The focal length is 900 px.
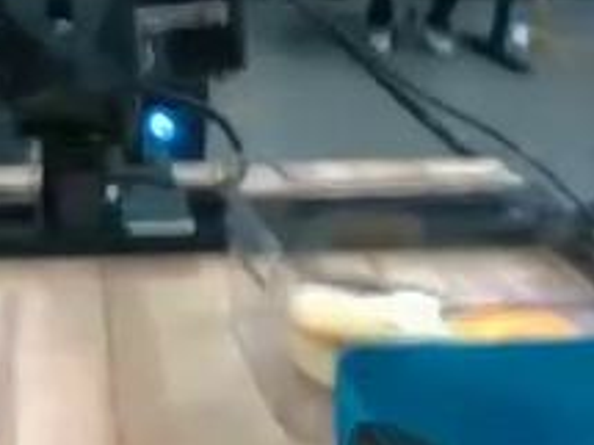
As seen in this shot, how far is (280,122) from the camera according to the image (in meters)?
3.647

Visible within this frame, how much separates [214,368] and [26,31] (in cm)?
22.6

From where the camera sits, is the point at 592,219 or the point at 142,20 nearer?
the point at 142,20

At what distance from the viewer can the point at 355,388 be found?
423mm

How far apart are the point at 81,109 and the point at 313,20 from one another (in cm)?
414.2

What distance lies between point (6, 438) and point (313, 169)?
0.460m

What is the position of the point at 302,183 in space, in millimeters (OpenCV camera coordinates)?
(1, -32, 796)

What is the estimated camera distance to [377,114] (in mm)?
3833

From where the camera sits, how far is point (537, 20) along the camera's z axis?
16.419 ft

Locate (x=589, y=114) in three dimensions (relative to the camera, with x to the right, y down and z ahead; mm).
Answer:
(1149, -420, 4025)

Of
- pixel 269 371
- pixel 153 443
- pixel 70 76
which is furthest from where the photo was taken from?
pixel 269 371

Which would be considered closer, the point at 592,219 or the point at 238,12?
the point at 238,12

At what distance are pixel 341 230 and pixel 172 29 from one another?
28.2 centimetres

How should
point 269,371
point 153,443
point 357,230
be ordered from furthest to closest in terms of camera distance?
point 357,230 → point 269,371 → point 153,443

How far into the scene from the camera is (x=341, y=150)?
3.405m

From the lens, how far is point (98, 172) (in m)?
0.634

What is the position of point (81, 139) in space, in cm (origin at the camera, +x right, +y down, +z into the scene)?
(-15.1, -5.8, 62.0)

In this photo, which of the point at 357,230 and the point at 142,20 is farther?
the point at 357,230

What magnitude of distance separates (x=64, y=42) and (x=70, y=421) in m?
0.200

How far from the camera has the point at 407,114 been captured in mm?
3854

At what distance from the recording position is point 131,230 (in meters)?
0.652

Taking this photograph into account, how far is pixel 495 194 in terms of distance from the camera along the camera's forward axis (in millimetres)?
788

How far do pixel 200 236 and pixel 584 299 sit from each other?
0.268 metres
